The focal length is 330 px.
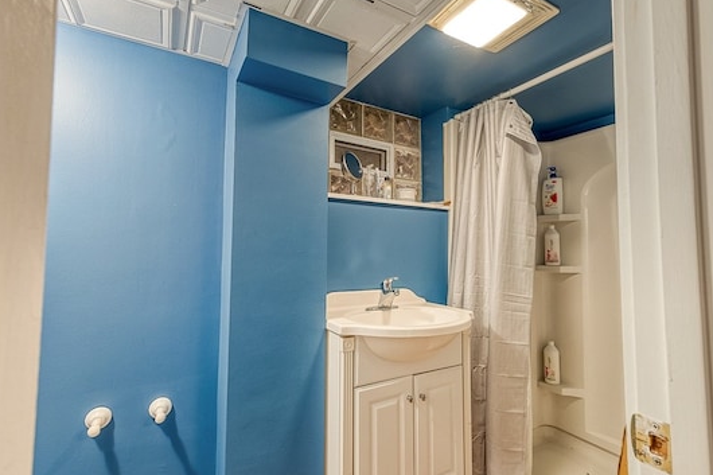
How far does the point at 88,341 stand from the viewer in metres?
1.07

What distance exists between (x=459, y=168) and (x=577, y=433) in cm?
174

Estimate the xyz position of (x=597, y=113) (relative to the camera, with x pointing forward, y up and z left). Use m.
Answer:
(1.80, 0.70, -1.38)

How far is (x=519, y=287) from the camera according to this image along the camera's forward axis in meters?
1.51

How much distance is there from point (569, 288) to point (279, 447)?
6.03 ft

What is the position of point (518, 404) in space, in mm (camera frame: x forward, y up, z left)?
(1460, -752, -736)

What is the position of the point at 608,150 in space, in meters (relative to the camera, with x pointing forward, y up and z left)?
(1.79, 0.49, -1.43)

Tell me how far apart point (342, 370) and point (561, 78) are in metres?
1.59

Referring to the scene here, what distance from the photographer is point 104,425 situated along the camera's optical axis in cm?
107

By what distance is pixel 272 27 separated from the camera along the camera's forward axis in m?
1.02

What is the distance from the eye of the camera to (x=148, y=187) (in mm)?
1162

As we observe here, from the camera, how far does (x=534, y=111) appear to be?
183cm

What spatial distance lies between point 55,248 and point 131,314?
29 cm

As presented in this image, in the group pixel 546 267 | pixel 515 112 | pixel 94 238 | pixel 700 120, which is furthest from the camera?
pixel 546 267

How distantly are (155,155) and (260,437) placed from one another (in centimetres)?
101

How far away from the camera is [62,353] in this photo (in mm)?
1043

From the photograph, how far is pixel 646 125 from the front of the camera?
1.19 feet

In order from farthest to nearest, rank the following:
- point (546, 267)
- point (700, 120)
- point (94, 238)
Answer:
point (546, 267) → point (94, 238) → point (700, 120)

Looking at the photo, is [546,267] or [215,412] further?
[546,267]

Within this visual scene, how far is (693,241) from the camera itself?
1.07ft

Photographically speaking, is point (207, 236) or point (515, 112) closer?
point (207, 236)

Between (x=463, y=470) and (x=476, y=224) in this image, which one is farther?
(x=476, y=224)

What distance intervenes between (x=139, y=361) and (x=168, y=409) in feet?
0.62
